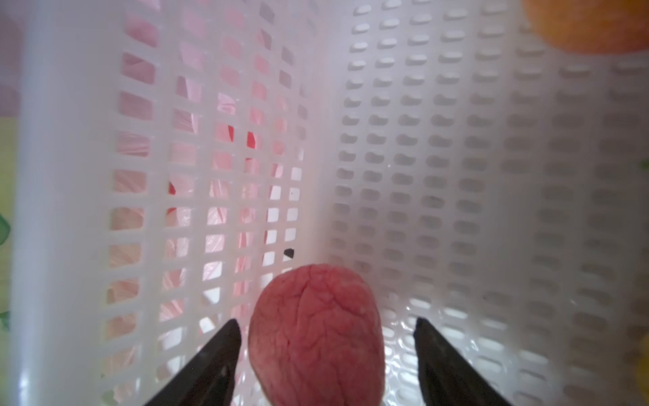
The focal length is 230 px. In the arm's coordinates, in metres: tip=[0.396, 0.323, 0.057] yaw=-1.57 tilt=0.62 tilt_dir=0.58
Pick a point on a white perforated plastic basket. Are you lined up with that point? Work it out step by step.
White perforated plastic basket: at (458, 144)
Spot straight below the gripper: (327, 330)
Offset right in the image ≈ 0.055 m
Offset up in the image ≈ 0.078 m
Image right, in the arm's axes = (cos(yaw), sin(yaw)) = (cos(-1.57), sin(-1.57)) = (0.001, -1.000)
Image up, in the arm's axes = (-sin(yaw), cos(yaw)) = (1.000, 0.001)
Move = offset right × image right + offset up × image up = 0.055 × (0.001, -1.000) + 0.078 × (1.000, 0.001) = (0.078, -0.055) m
New position = tip + move = (0.396, 0.323) + (0.078, -0.055) = (0.474, 0.268) m
Distance to move = √(0.078² + (-0.055)²) = 0.095 m
Lined up (within 0.02 m)? 0.095 ≥ 0.02, so no
